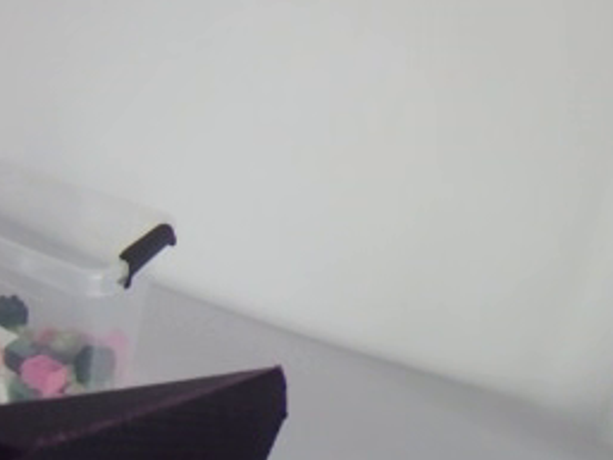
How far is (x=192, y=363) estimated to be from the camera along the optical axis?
0.623 m

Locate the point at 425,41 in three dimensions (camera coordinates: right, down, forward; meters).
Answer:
(0.146, -0.247, 0.666)

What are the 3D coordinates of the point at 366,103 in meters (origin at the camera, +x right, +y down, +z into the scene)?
(0.074, -0.166, 0.700)

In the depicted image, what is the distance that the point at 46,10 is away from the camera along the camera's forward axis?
0.769 metres

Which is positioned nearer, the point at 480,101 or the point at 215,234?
the point at 480,101

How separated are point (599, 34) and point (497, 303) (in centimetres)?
40.4

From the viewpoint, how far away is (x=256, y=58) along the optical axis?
716 millimetres

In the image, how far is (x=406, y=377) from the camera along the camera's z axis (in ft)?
2.351

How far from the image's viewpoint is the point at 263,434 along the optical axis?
9.5cm

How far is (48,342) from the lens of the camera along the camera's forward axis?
39.8cm

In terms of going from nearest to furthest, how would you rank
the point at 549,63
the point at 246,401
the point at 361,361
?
the point at 246,401, the point at 549,63, the point at 361,361

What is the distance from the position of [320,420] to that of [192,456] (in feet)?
1.751

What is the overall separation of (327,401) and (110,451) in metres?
0.588

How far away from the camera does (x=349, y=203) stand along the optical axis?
0.732m

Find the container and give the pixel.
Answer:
(41,253)

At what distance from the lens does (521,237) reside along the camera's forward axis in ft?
2.272

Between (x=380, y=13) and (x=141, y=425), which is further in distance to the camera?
(x=380, y=13)

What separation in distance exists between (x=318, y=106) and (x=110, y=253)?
0.334 metres
